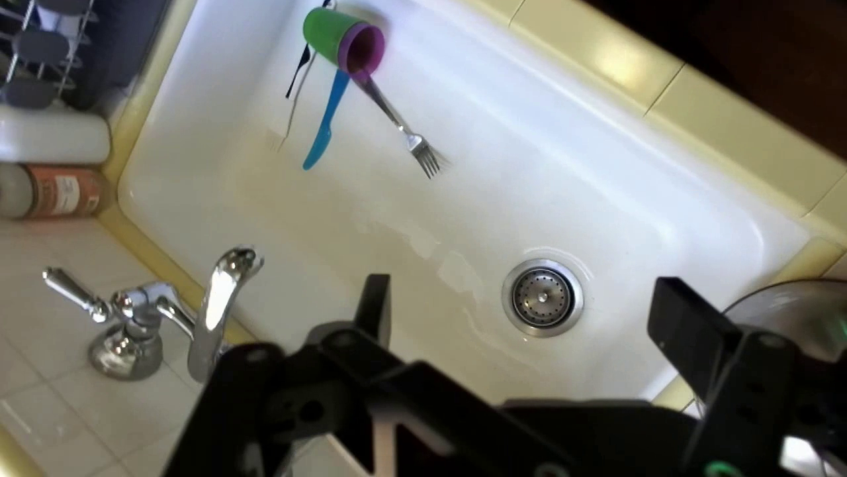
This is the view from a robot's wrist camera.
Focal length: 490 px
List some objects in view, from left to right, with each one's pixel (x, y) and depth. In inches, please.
1. dish rack: [26, 83]; 21.7 in
2. orange labeled bottle: [27, 191]; 23.1 in
3. white bottle: [55, 134]; 23.7 in
4. silver faucet: [131, 348]; 20.1 in
5. blue plastic knife: [321, 141]; 29.9 in
6. green and purple cup: [356, 46]; 27.0 in
7. silver fork: [417, 145]; 27.6 in
8. metal sink drain: [541, 297]; 26.7 in
9. white sink: [542, 164]; 25.4 in
10. metal bowl: [812, 314]; 14.3 in

